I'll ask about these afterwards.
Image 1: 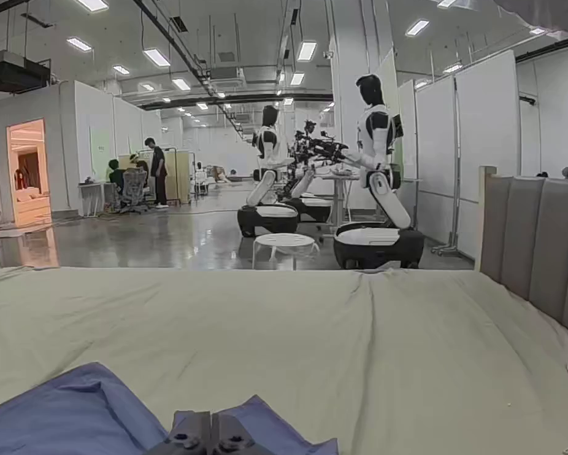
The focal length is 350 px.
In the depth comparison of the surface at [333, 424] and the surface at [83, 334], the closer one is the surface at [333, 424].
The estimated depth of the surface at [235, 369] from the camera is 22.0 inches.
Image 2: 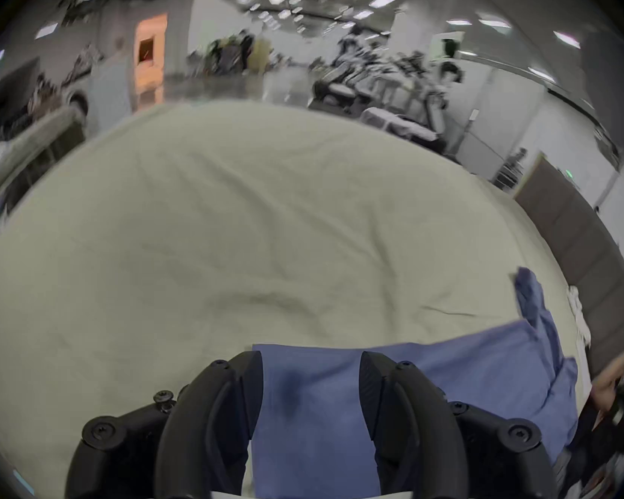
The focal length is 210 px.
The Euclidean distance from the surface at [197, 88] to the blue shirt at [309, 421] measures 201.6 inches.
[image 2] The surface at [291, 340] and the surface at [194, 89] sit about 194.2 inches from each other.
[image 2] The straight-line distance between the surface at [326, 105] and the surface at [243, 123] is 127.4 inches.
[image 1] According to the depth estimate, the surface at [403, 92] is 174.8 inches from the camera.
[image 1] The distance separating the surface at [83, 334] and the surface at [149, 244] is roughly 147.1 inches.
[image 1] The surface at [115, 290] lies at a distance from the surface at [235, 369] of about 22.9 inches.
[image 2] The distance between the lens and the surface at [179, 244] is 8.3 inches.
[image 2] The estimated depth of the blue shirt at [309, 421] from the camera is 5.1 inches.
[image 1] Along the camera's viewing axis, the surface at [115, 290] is 37.3 inches out.
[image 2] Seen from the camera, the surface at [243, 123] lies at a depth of 19.7 inches.
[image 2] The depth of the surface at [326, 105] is 118.1 inches.
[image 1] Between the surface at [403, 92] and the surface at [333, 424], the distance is 188.7 inches.
